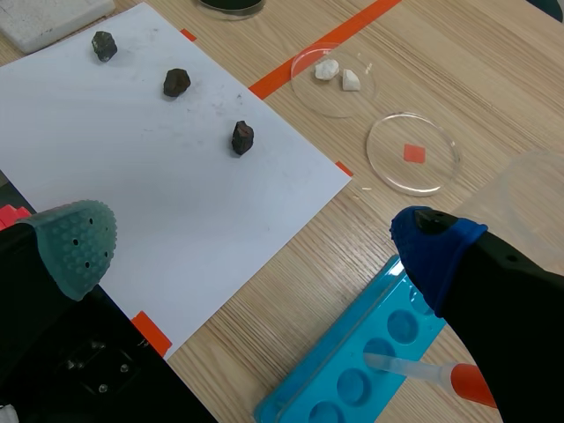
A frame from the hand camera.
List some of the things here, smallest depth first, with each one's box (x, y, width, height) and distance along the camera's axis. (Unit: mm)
white paper sheet: [0, 4, 349, 353]; 296 mm
dark rock: [232, 121, 22, 35]; 298 mm
dark rock: [163, 69, 28, 28]; 314 mm
dark rock: [92, 31, 25, 32]; 319 mm
clear plastic container: [453, 152, 111, 122]; 329 mm
clear petri dish: [367, 112, 94, 85]; 335 mm
white stone: [315, 59, 24, 22]; 346 mm
clear petri dish: [291, 43, 86, 75]; 349 mm
white stone: [343, 70, 17, 22]; 349 mm

